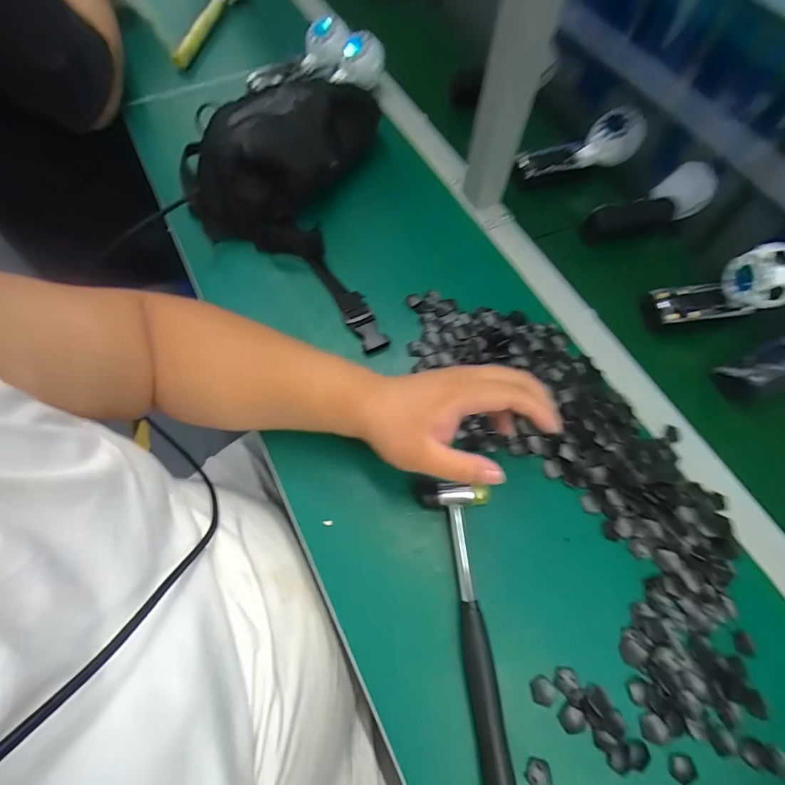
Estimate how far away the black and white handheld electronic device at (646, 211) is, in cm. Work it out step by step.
Endpoints: (585, 241), (717, 174)
Actual span: about 18.4 cm
Apparent span = sqrt((717 - 585)^2 + (241 - 174)^2) = 148 px
Focal length: about 420 px
Depth = focal length * actual span / apparent span = 420 * 18.4 / 148 = 52.2 cm
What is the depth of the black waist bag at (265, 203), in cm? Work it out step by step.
Endpoints: (366, 90), (366, 353)
Actual span: about 30.8 cm
Apparent span = 353 - 90 = 263 px
Depth = focal length * actual span / apparent span = 420 * 30.8 / 263 = 49.2 cm
